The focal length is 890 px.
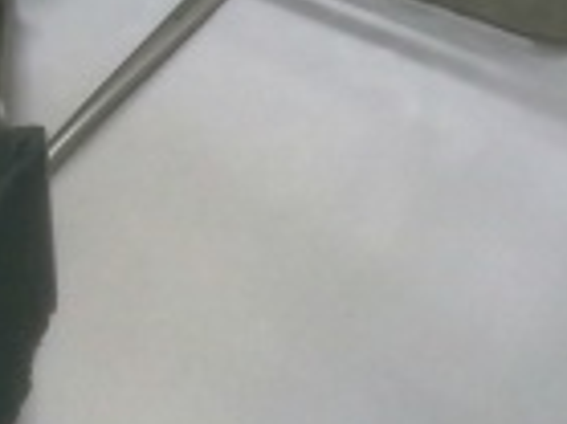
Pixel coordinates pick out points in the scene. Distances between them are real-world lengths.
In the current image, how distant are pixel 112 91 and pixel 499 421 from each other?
0.155 meters

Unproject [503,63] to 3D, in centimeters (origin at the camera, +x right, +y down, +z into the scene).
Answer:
(6.6, -4.5, 26.6)

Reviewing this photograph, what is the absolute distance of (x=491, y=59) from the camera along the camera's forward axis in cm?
26.7

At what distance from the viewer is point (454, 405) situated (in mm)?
201

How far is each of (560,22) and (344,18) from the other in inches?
2.78

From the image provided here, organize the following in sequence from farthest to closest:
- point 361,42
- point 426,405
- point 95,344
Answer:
point 361,42
point 95,344
point 426,405

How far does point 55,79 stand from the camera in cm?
29.6

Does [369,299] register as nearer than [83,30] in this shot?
Yes

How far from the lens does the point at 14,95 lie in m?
0.294

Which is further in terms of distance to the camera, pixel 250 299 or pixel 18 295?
pixel 250 299

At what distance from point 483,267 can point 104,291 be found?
98 mm

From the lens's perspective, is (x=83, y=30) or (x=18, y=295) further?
(x=83, y=30)

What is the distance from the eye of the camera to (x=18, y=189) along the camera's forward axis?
0.287 ft

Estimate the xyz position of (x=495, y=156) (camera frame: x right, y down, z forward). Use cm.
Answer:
(5.7, -1.5, 24.3)

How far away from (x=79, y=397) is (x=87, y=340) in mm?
15

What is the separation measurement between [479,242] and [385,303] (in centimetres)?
2.9

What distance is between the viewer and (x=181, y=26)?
29.6cm

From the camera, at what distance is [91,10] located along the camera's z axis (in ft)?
1.044

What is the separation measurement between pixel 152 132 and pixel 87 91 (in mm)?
34

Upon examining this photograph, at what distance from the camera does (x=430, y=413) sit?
7.90 inches

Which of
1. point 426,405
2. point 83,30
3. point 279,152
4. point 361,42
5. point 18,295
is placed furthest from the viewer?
point 83,30

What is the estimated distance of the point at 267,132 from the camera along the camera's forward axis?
26.3cm

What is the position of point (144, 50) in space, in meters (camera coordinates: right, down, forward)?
(-0.046, -0.054, 0.291)
